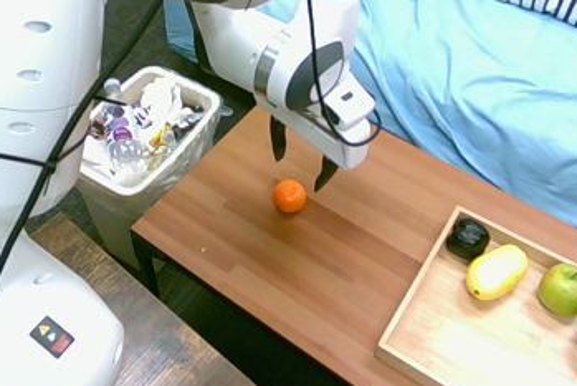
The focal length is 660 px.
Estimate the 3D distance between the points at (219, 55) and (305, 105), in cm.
12.3
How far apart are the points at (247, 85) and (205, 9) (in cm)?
12.3
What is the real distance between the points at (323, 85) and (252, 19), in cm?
12.0
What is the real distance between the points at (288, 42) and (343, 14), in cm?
8.3
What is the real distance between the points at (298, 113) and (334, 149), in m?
0.077
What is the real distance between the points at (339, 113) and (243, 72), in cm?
15.5
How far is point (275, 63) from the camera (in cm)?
78.0
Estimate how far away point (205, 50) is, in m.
0.827
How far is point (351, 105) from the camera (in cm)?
88.6
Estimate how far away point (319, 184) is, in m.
1.011
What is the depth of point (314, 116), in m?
0.942
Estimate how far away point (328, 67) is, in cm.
78.3
